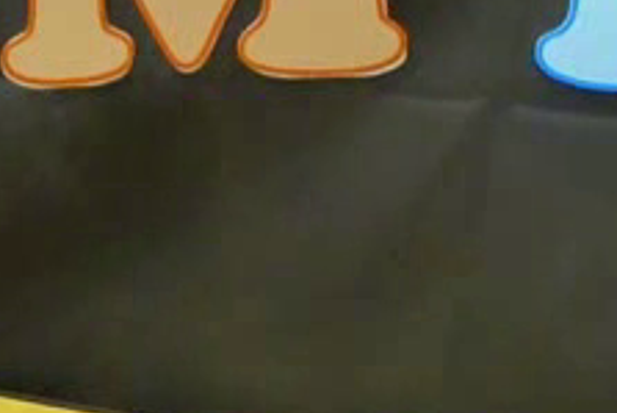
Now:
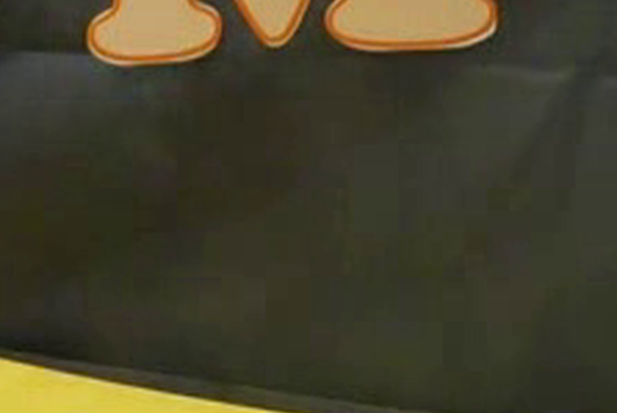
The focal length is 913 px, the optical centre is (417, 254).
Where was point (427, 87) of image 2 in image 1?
[337, 114]
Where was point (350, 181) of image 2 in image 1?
[261, 204]
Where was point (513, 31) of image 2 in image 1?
[423, 60]
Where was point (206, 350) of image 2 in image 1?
[120, 372]
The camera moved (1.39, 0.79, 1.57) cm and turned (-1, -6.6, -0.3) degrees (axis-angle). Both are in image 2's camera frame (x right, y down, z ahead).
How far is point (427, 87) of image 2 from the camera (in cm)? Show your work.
Same point in image 1: (337, 114)
Lens distortion: too large to triangulate
Depth ≈ 74.8 cm
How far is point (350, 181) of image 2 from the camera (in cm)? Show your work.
Same point in image 1: (261, 204)
Lens distortion: too large to triangulate
Depth ≈ 77.3 cm
